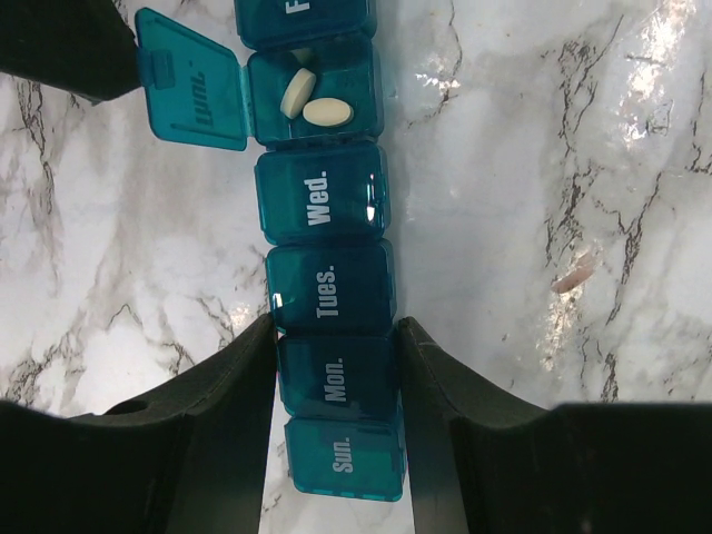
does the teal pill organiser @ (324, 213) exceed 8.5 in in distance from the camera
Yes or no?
no
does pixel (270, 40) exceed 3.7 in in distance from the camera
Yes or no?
yes
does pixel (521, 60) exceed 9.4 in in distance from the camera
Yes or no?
no
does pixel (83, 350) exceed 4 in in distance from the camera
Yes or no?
yes
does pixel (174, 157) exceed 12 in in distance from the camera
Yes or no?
no
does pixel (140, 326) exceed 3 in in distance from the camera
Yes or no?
yes
